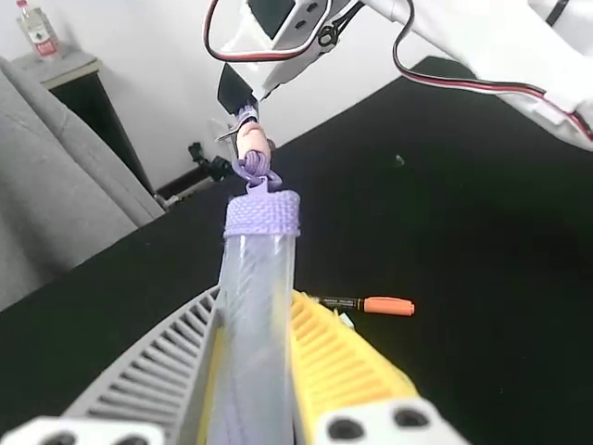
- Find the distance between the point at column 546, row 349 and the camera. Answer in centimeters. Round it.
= 36
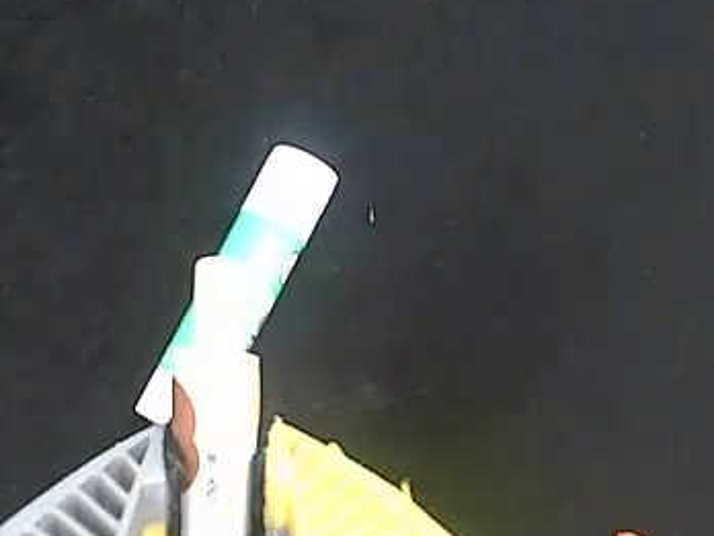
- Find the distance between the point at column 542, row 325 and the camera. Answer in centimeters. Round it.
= 31
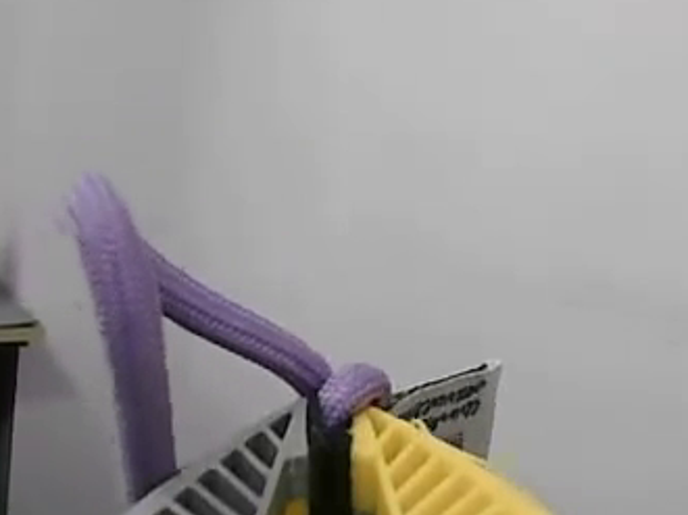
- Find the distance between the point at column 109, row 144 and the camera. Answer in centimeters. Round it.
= 170
